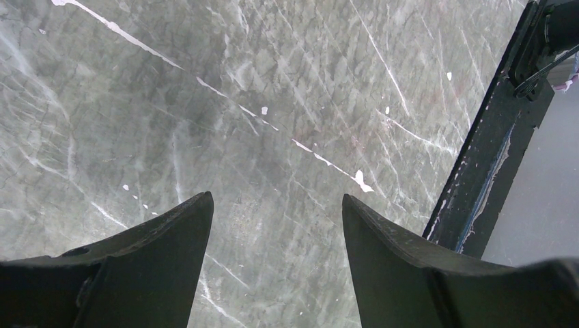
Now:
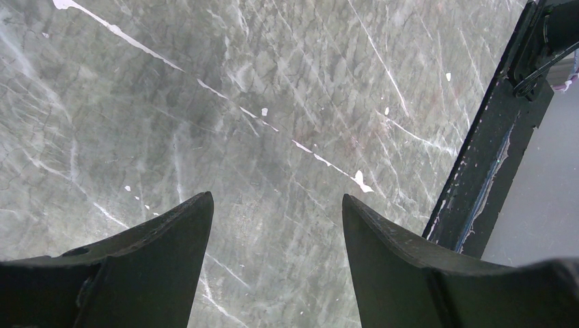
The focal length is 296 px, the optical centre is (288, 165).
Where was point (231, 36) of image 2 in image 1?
[230, 34]
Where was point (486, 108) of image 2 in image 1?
[487, 108]
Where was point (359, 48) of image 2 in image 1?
[360, 47]
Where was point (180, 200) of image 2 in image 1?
[179, 200]
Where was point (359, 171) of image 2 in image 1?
[359, 171]
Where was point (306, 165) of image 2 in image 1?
[306, 165]
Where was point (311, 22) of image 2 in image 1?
[311, 20]
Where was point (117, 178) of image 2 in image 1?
[115, 176]
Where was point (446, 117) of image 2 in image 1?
[447, 116]
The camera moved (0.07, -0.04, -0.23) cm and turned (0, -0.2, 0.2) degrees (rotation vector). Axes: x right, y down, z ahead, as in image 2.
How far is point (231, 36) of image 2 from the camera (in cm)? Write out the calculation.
Match in image 1: (230, 34)
Lens distortion: small
With the camera's turn undone = (230, 34) rotated by (0, 0.2, -0.2) degrees = (231, 34)
Parallax in y = 34 − 36 = -2 px, too small to triangulate
Estimated depth ≈ 24.6 cm
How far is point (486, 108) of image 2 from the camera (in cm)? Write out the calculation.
Match in image 1: (487, 108)
Lens distortion: small
With the camera's turn undone = (487, 108) rotated by (0, 0.2, -0.2) degrees = (488, 107)
Parallax in x = 488 − 486 = 2 px, too small to triangulate
Estimated depth ≈ 39.4 cm
